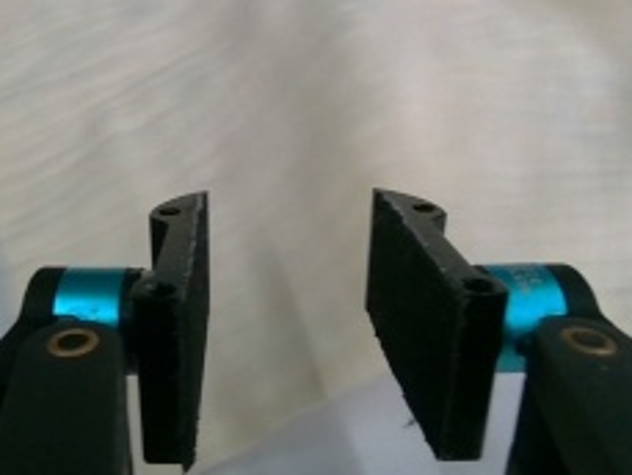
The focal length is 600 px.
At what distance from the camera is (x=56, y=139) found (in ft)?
0.640

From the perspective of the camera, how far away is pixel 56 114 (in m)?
0.200

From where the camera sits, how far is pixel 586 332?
0.074m

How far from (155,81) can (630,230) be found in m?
0.158

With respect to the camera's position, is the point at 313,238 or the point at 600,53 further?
the point at 600,53

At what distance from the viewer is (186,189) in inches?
7.37

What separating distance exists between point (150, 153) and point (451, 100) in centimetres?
10.3

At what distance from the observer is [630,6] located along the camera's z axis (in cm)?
23.6

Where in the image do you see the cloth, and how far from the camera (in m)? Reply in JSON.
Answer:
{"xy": [362, 70], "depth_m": 0.215}

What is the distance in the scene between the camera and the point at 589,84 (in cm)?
21.6

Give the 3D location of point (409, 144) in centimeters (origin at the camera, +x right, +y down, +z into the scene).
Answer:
(2.9, -3.0, 19.9)

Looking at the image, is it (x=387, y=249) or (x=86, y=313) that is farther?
(x=387, y=249)

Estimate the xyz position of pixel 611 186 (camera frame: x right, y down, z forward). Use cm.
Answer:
(8.8, -1.6, 19.5)

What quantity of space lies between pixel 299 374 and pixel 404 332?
7.4 centimetres

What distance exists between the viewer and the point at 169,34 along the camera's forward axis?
0.727ft

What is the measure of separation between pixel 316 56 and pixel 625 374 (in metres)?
0.173

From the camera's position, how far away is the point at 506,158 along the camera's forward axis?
19.8cm

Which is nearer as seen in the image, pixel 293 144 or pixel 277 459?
pixel 277 459
